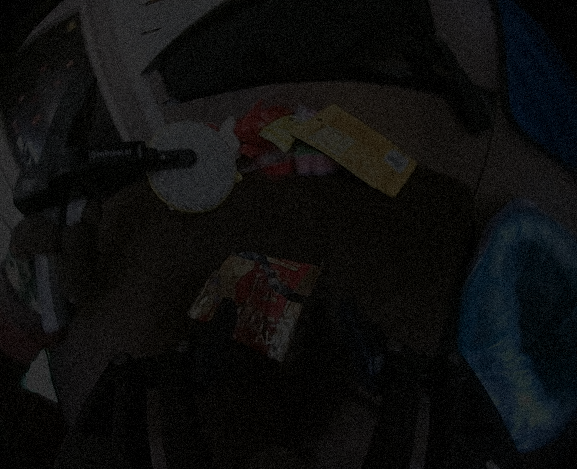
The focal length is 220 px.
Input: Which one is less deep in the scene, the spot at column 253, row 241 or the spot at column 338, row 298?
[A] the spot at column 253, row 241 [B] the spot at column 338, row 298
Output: B
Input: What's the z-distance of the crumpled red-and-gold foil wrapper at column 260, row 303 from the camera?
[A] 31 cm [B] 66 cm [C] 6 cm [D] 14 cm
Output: D
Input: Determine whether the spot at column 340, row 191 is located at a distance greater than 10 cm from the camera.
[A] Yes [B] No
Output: A
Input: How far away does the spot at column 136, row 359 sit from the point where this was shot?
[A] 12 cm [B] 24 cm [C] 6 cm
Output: C
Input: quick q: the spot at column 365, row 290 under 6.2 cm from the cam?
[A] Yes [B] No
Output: B
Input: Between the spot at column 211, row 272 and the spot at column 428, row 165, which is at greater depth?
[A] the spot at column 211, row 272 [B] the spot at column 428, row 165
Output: B
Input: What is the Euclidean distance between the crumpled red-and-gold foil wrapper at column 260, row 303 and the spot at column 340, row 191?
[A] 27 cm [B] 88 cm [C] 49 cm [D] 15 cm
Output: D
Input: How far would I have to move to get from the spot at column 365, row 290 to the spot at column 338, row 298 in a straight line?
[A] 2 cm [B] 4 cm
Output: A
